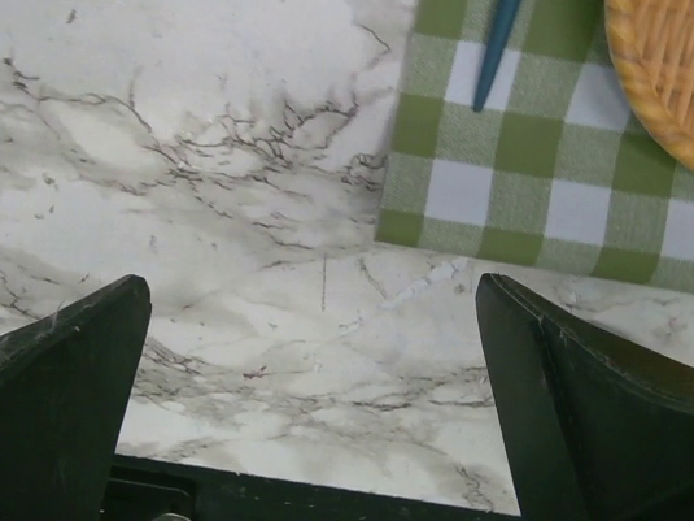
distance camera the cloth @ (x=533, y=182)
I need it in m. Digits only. 0.232
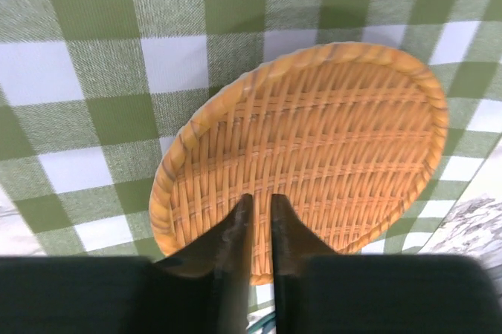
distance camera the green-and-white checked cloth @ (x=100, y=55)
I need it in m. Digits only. 0.121
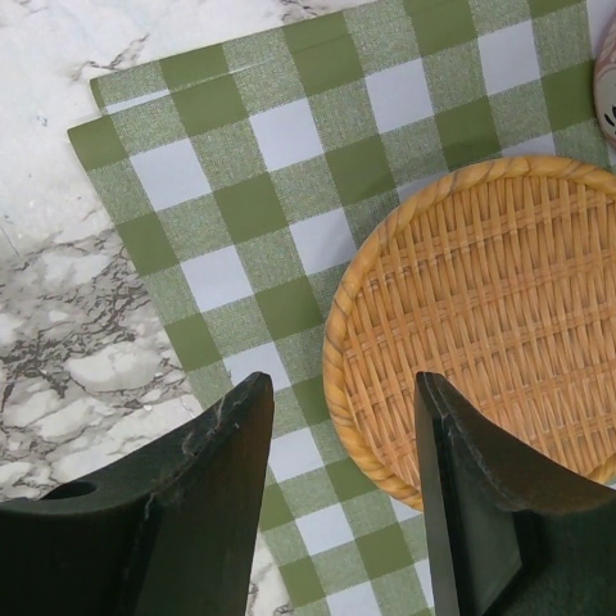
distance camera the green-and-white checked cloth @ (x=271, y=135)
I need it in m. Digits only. 0.230
